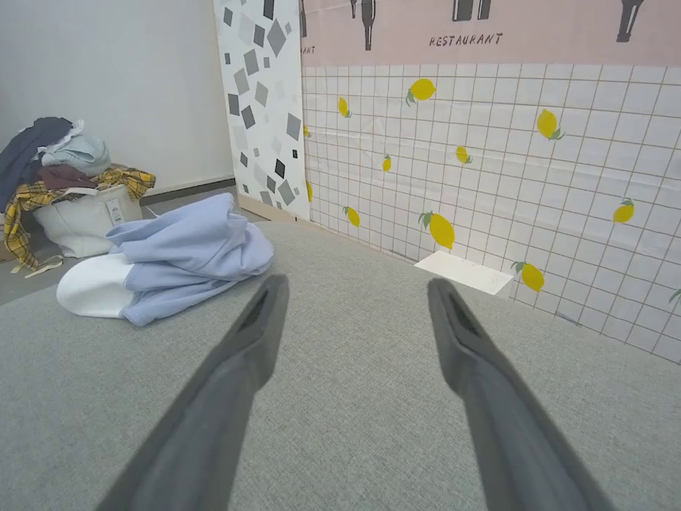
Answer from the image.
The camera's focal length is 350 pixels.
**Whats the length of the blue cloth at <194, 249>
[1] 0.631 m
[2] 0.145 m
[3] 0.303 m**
2

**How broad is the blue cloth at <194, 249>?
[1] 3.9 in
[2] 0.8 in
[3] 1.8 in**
1

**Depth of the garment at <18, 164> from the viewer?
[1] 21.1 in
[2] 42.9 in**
2

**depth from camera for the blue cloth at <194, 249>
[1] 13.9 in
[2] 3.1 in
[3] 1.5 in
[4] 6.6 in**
1

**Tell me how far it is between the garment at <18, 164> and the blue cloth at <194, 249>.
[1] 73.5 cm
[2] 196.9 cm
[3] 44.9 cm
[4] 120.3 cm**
4

